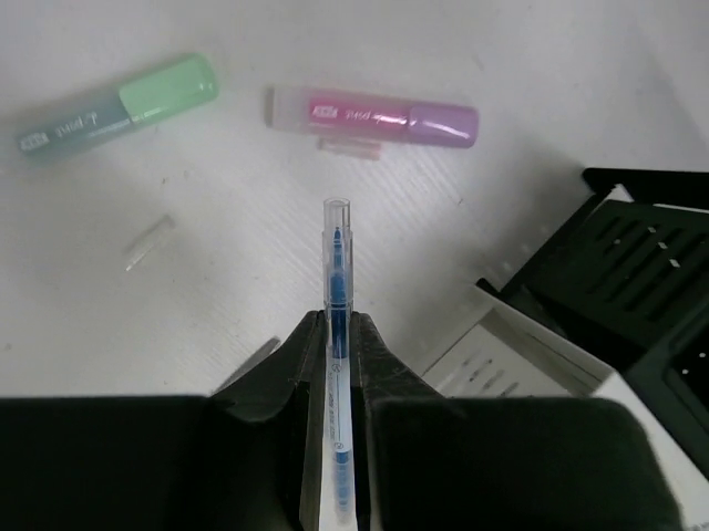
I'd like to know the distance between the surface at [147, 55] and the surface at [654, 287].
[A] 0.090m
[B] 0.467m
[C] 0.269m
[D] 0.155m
C
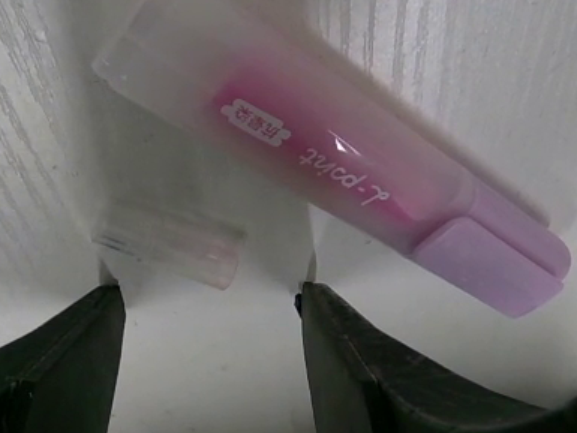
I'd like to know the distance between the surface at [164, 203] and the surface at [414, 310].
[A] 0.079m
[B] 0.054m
A
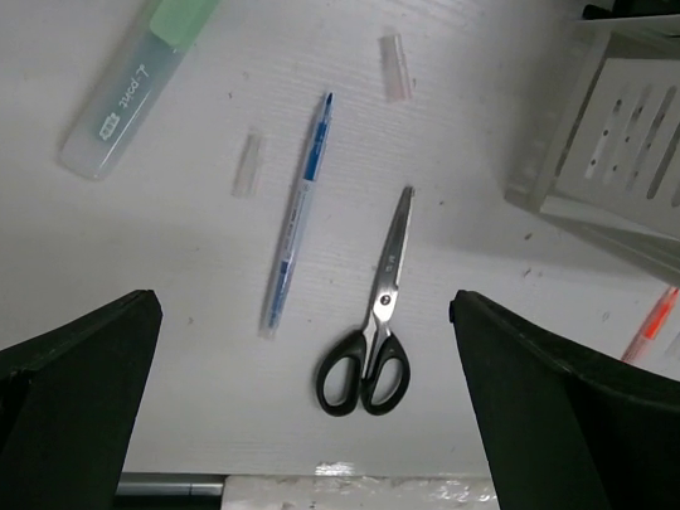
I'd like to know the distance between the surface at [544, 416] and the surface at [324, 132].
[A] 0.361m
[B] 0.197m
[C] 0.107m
B
